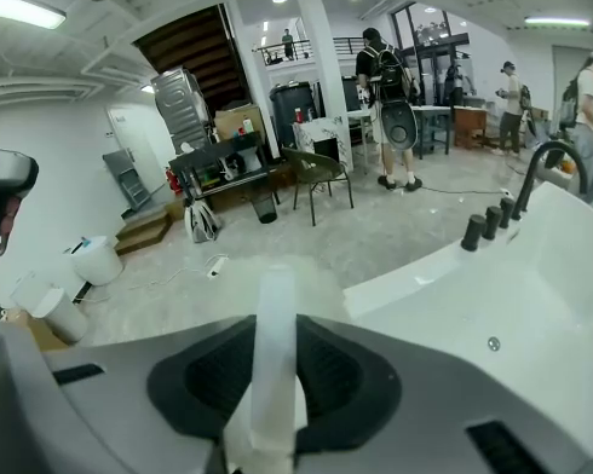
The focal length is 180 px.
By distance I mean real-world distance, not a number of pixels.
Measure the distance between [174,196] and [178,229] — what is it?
29.02 inches

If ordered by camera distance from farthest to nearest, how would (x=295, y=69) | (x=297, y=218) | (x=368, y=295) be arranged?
(x=295, y=69)
(x=297, y=218)
(x=368, y=295)

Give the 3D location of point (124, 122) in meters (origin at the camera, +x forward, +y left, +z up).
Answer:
(2.381, 3.477, 2.333)

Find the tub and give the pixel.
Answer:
(575, 314)

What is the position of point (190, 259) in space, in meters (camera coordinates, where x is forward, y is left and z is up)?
(1.547, 0.989, -0.220)

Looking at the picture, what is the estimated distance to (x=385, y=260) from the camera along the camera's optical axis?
113.9cm

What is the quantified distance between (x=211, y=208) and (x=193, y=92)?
1.602 m

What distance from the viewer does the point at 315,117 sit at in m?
2.426

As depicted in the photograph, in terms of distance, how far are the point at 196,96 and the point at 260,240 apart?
2.172m

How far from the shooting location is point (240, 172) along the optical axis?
2.367 m

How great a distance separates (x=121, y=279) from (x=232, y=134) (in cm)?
210.9

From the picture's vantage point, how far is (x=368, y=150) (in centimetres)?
229.9

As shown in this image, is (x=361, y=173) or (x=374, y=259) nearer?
(x=374, y=259)

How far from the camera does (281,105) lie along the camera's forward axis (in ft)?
6.946

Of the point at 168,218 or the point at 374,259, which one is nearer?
the point at 374,259

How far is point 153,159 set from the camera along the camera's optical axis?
11.027 feet

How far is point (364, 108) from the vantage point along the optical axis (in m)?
2.273

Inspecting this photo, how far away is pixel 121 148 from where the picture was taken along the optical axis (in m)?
2.343
